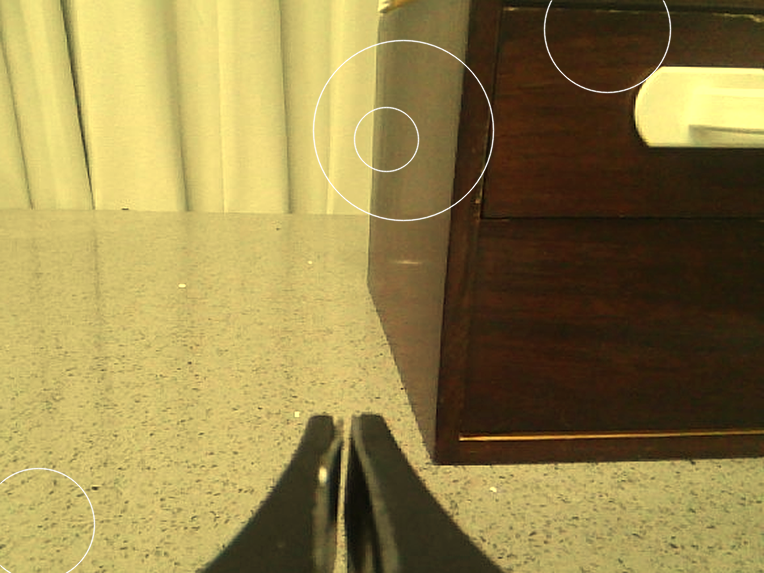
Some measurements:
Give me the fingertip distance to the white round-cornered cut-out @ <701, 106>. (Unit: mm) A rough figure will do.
212mm
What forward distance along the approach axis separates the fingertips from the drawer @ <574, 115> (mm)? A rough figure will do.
162mm
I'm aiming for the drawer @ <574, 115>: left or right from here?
Right
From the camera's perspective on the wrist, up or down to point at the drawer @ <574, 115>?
Up
